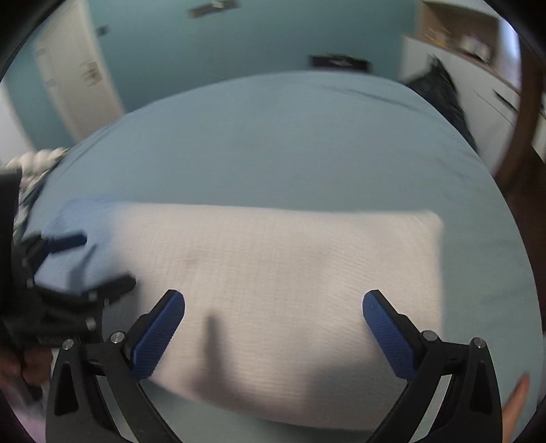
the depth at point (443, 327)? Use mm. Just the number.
136
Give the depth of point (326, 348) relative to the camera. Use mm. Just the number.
137
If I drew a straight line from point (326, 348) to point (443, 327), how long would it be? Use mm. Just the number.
124
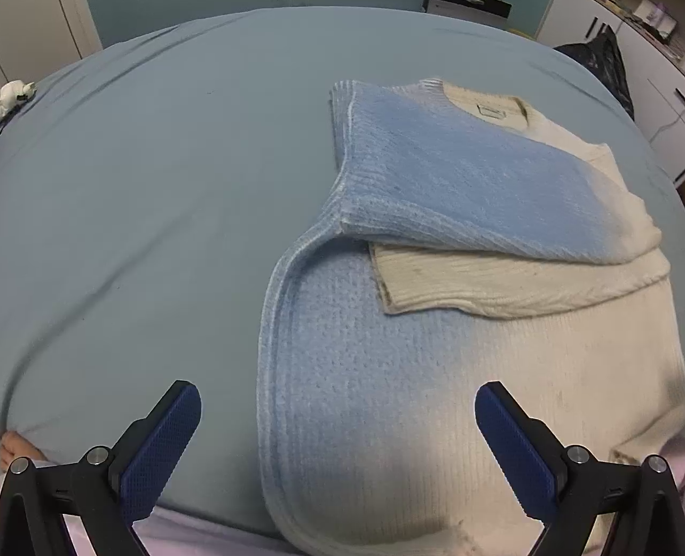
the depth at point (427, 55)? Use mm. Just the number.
485
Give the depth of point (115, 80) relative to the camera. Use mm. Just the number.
418
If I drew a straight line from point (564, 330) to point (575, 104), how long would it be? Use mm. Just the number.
558
